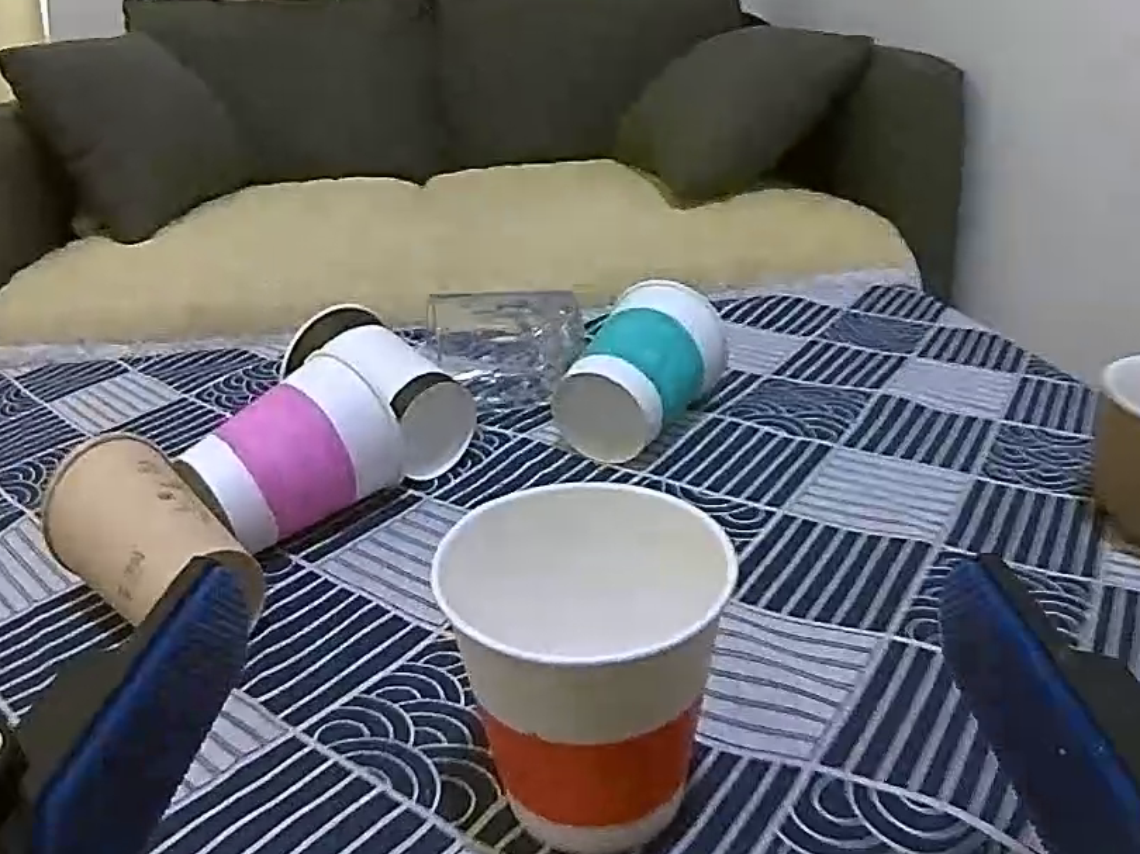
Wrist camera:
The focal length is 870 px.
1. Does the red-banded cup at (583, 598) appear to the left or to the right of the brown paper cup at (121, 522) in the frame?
right
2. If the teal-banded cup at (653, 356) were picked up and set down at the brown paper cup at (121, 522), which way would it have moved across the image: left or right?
left
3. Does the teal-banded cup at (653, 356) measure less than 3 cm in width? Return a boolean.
false
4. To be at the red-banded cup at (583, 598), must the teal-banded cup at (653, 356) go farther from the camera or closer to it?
closer
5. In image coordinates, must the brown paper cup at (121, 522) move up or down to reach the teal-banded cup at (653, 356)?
up
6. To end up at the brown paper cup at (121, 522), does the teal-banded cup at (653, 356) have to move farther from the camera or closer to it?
closer
